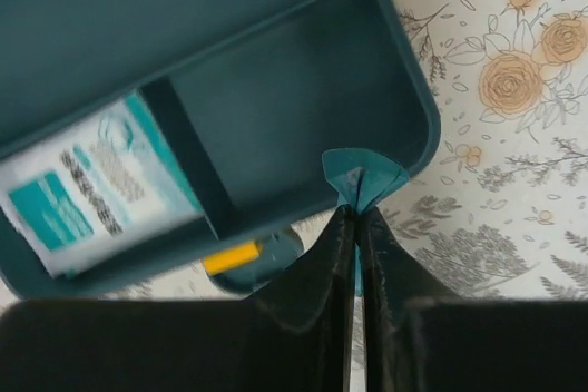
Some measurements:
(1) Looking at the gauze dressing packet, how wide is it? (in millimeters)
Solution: 61 mm
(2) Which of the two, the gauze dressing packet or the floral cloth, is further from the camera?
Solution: the floral cloth
